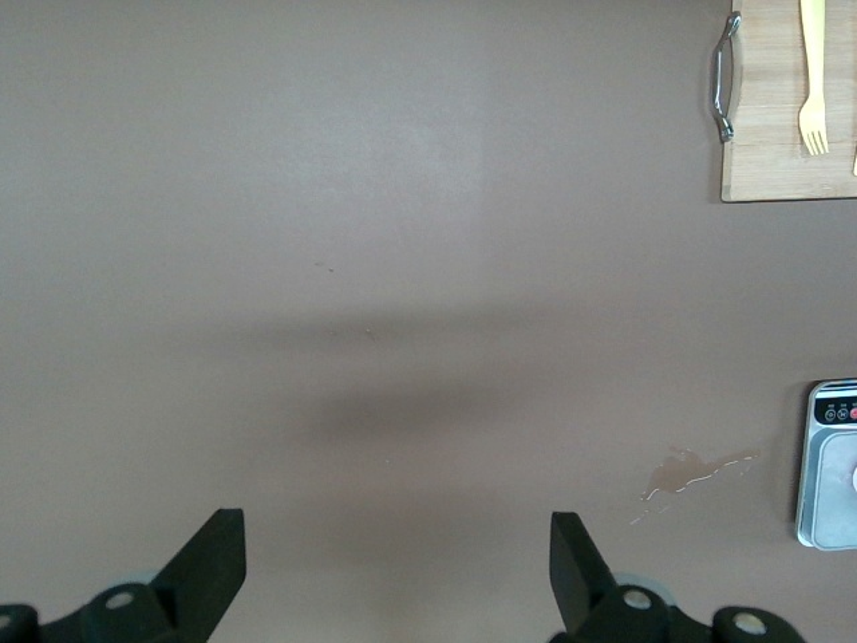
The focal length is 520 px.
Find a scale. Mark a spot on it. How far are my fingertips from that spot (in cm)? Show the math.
Where the fingertips would meet: pixel (400, 523), depth ≈ 16.4 cm
Scale: pixel (825, 521), depth ≈ 59.0 cm
Forward = object depth - fingertip depth = 59.0 - 16.4 = 42.6 cm
Right of the fingertips ≈ 46.1 cm
Down from the fingertips ≈ 16.1 cm
Total distance = √(forward² + right² + down²) = √(42.6² + 46.1² + 16.1²) = 64.8 cm
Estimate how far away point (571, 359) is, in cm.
56.3
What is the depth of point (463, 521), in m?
0.592
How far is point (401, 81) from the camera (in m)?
0.493
